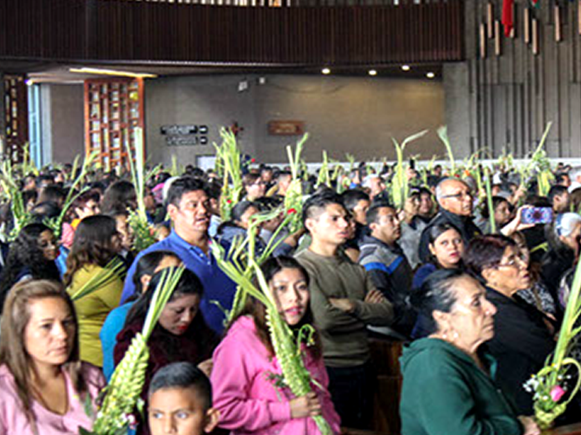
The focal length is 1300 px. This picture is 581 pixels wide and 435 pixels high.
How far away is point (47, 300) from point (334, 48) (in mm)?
19717

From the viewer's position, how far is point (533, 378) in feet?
11.9

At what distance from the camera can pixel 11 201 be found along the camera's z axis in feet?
25.0

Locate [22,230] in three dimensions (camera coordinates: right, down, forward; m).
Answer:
(-1.12, 0.05, 5.38)

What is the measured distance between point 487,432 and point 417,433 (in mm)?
214

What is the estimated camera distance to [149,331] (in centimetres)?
318

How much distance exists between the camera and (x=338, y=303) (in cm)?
493

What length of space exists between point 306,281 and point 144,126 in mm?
20128

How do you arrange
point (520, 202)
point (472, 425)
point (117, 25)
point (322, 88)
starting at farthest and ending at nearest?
point (322, 88), point (117, 25), point (520, 202), point (472, 425)

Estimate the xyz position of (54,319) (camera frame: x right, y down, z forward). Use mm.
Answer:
(-566, 245, 3103)

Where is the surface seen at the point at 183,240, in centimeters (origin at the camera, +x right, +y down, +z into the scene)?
(-44, 10, 536)

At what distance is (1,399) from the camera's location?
3002 mm

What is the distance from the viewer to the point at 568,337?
11.9 feet

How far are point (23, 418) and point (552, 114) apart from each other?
832 inches

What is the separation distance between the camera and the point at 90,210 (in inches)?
276

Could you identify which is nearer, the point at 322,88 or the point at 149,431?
the point at 149,431

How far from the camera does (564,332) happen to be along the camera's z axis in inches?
143

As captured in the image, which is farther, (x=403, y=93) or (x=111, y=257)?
(x=403, y=93)

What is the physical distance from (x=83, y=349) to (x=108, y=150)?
19.4 m

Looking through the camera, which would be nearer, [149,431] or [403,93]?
[149,431]

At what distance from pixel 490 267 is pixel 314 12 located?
1839 cm

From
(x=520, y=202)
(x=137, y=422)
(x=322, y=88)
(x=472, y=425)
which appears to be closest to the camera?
(x=472, y=425)

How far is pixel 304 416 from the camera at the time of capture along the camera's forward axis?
12.4 feet
